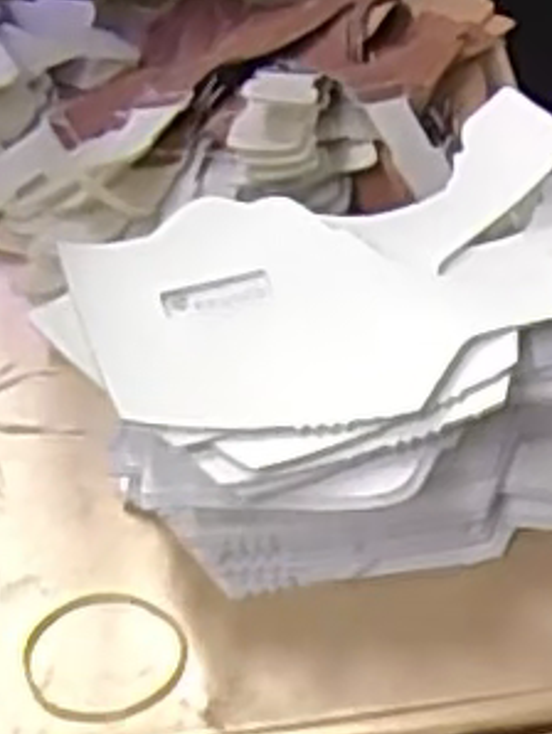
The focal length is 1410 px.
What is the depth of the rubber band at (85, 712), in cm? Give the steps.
Edge pixels: (20, 656), (190, 656)
Real size ≈ 5.1 cm
Apparent size = 190 − 20 = 170 px
Depth = focal length × real size / apparent size = 1410 × 5.1 / 170 = 42.3 cm
